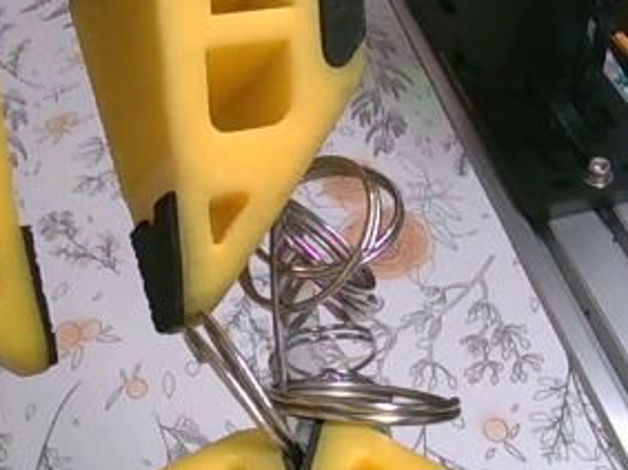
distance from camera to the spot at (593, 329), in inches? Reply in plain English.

From the lens, the spot at (593, 329) is about 13.9 inches away.

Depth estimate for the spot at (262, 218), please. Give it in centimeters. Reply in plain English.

The z-distance from the camera to the spot at (262, 218) is 10.1 centimeters.

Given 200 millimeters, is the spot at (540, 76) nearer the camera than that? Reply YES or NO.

NO

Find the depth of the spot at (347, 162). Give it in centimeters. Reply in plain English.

Looking through the camera, the spot at (347, 162) is about 40.0 centimeters away.

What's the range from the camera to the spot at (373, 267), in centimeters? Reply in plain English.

The distance from the camera to the spot at (373, 267) is 37.3 centimeters.

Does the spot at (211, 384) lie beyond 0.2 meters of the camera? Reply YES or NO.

YES

